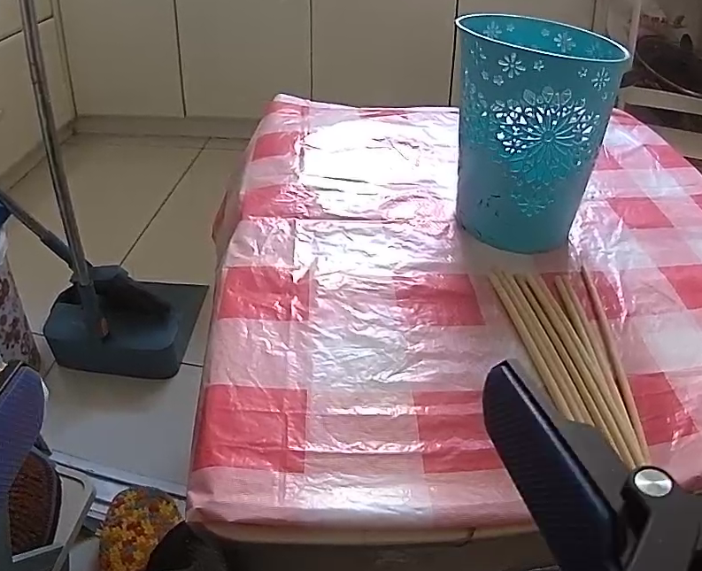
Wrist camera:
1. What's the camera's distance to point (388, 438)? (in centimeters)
about 28.0 cm
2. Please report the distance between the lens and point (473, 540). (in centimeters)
about 23.9 cm
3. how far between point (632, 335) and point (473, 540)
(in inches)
about 7.8 in
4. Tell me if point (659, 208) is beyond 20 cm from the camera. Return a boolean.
true
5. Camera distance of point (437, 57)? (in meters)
about 1.300 m
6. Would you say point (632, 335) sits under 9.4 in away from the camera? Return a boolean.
false
